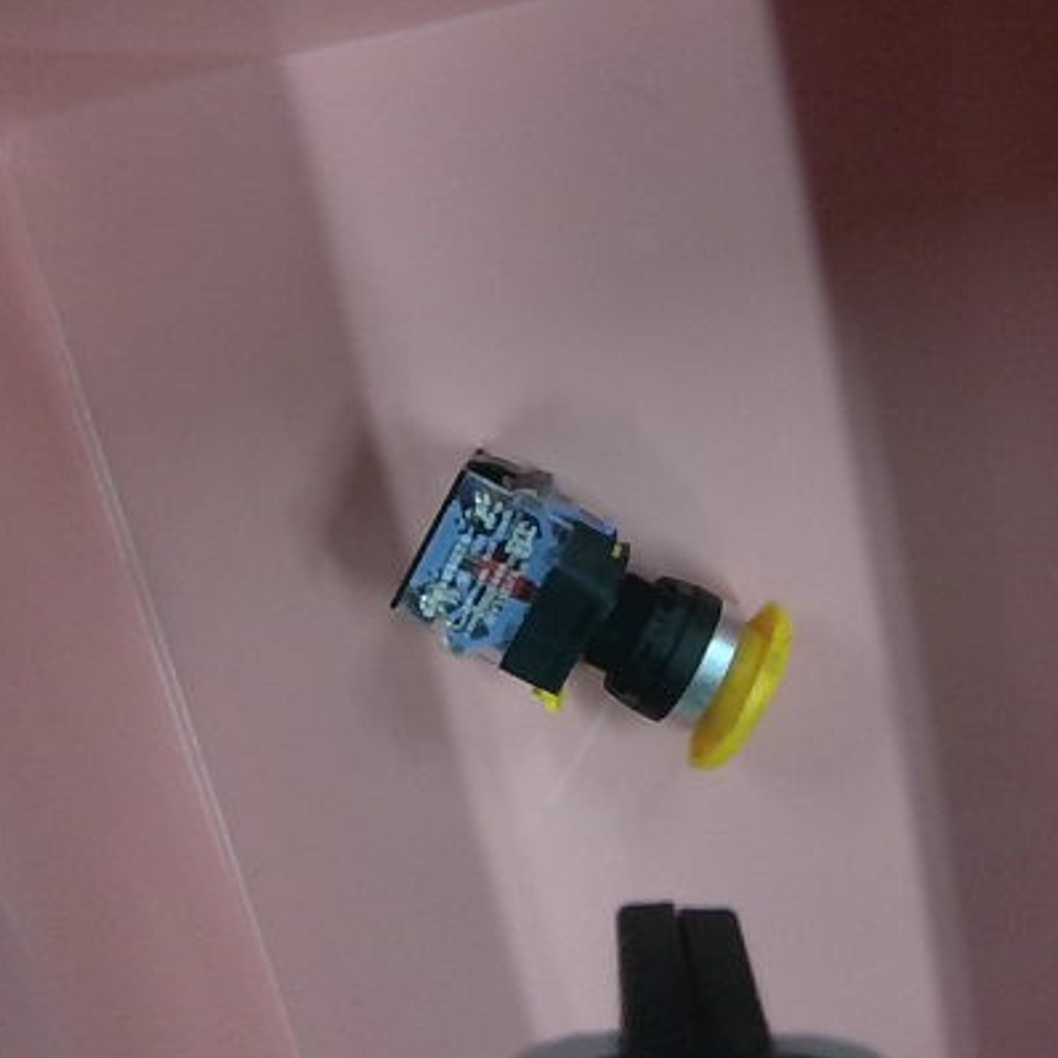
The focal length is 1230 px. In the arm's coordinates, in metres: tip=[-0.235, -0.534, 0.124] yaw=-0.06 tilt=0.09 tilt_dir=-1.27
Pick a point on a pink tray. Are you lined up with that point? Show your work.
Pink tray: pixel (131, 431)
Spot straight below the gripper: (623, 695)
Error right in the picture: about -0.104 m
Error up in the picture: about 0.064 m
Picture right, in the arm's axes = (cos(yaw), sin(yaw)) = (cos(-0.06), sin(-0.06)) = (0.998, -0.060)
Picture up, in the arm's axes = (-sin(yaw), cos(yaw)) = (0.060, 0.998)
Move = error right * picture right + error up * picture up = -0.104 * (0.998, -0.060) + 0.064 * (0.060, 0.998) = (-0.100, 0.070) m
New position = tip + move = (-0.235, -0.534) + (-0.100, 0.070) = (-0.335, -0.464) m
Length of the move = sqrt((-0.100)^2 + 0.070^2) = 0.122 m
Lined up (within 0.02 m)? 0.122 >= 0.02, so no
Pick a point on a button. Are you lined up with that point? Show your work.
Button: pixel (594, 620)
Spot straight below the gripper: (623, 695)
Error right in the picture: about -0.007 m
Error up in the picture: about 0.026 m
Picture right, in the arm's axes = (cos(yaw), sin(yaw)) = (cos(-0.06), sin(-0.06)) = (0.998, -0.060)
Picture up, in the arm's axes = (-sin(yaw), cos(yaw)) = (0.060, 0.998)
Move = error right * picture right + error up * picture up = -0.007 * (0.998, -0.060) + 0.026 * (0.060, 0.998) = (-0.005, 0.026) m
New position = tip + move = (-0.235, -0.534) + (-0.005, 0.026) = (-0.240, -0.508) m
Length of the move = sqrt((-0.005)^2 + 0.026^2) = 0.026 m
Lined up (within 0.02 m)? 0.026 >= 0.02, so no
